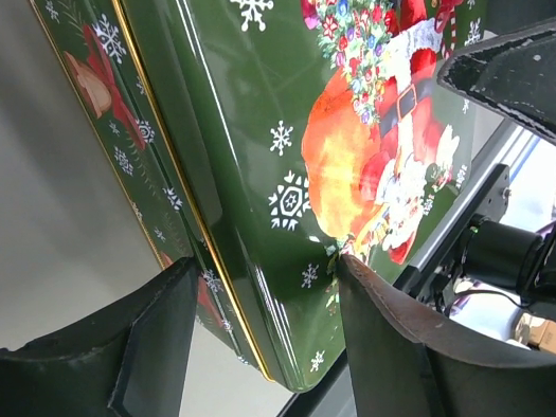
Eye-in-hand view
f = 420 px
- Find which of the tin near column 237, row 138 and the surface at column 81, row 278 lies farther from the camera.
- I think the surface at column 81, row 278.
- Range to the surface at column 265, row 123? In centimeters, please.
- About 10.7 cm from the camera.
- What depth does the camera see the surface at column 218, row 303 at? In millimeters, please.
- It's roughly 146 mm from the lens.
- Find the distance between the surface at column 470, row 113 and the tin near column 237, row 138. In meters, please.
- Around 0.151 m.
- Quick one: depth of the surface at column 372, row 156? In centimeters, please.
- About 14.9 cm.
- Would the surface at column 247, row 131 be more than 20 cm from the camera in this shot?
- no
